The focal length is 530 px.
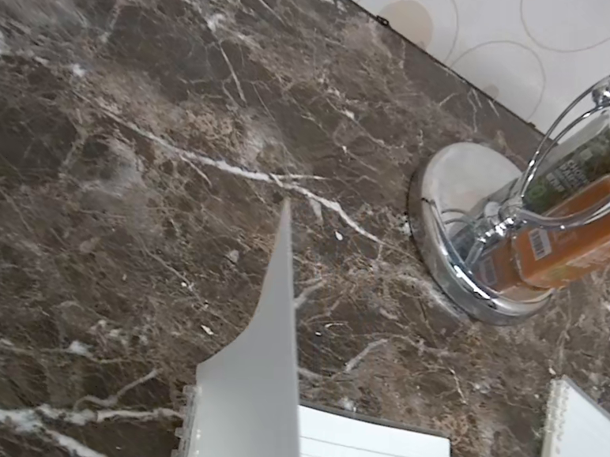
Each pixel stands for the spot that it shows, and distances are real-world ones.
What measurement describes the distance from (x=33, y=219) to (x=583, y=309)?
440mm

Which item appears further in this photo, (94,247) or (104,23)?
(104,23)

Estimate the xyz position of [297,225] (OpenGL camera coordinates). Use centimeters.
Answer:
(-0.6, -0.1, -36.0)

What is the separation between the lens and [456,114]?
0.505 m

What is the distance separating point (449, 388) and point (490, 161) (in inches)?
7.50

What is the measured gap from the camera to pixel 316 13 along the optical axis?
469mm

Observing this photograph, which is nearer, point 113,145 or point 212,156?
point 113,145

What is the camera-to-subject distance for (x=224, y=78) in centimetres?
38.8

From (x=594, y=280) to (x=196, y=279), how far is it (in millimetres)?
384

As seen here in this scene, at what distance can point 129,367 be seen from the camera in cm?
26.5

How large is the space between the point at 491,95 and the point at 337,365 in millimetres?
374

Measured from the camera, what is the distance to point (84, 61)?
0.339 meters

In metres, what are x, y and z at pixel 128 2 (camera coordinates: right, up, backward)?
(-0.117, 0.136, -0.376)

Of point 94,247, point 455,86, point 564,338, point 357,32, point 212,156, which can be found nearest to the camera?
point 94,247

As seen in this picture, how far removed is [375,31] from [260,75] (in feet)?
0.467

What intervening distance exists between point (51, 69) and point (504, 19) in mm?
402

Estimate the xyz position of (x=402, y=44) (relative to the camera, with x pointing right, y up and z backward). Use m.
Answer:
(0.086, 0.149, -0.510)

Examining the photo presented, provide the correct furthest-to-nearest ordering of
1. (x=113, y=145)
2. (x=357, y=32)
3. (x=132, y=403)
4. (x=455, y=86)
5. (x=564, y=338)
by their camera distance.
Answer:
(x=455, y=86)
(x=357, y=32)
(x=564, y=338)
(x=113, y=145)
(x=132, y=403)

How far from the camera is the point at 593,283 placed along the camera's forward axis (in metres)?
0.496

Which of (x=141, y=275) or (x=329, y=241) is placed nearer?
(x=141, y=275)

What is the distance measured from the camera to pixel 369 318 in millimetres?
354

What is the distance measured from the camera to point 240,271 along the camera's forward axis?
323 millimetres

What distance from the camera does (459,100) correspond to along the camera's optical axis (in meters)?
0.515
